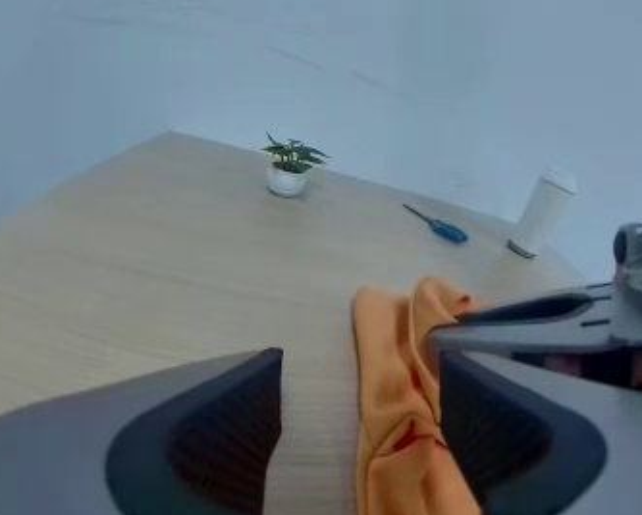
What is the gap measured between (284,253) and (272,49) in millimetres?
449

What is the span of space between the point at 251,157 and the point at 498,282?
51.4 cm

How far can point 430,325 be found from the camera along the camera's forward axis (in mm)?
177

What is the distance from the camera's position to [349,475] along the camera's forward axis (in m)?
0.154

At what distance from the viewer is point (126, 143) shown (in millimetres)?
589

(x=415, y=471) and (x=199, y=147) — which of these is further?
(x=199, y=147)

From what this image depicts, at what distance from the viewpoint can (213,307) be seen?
23.6cm

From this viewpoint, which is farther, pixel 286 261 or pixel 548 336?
pixel 286 261

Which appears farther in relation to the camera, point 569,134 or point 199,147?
point 569,134

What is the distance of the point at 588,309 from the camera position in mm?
105

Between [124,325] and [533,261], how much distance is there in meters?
0.673

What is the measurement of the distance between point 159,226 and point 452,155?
633mm

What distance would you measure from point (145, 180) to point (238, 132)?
282 millimetres

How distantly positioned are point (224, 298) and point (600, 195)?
1.150 m

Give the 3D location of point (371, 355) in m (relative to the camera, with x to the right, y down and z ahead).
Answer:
(0.034, 0.070, 0.203)

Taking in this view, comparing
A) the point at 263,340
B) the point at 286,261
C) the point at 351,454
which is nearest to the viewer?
the point at 351,454

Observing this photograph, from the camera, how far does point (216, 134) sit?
59.1cm

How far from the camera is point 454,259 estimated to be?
16.95 inches

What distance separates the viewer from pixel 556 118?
1.883 ft

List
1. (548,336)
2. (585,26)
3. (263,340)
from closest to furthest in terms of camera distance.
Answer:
(548,336)
(263,340)
(585,26)

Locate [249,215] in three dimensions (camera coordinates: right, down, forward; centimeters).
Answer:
(-9.4, -5.4, 37.7)

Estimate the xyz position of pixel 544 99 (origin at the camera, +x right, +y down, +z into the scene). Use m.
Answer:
(0.572, -0.397, 0.547)

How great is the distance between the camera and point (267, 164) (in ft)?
1.822
